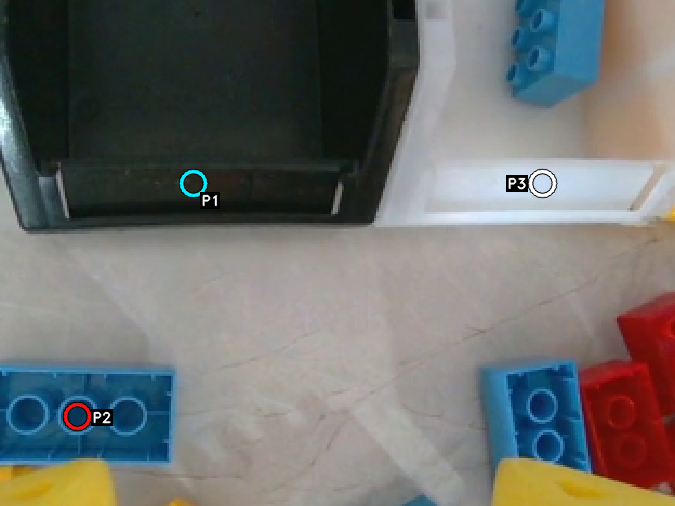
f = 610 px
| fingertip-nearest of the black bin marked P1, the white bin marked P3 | The black bin |
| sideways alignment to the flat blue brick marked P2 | Left 8 cm |
